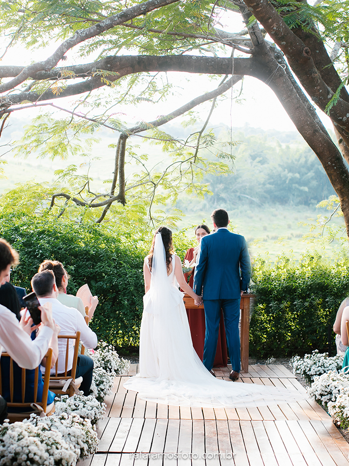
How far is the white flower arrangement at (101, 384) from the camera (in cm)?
558.2
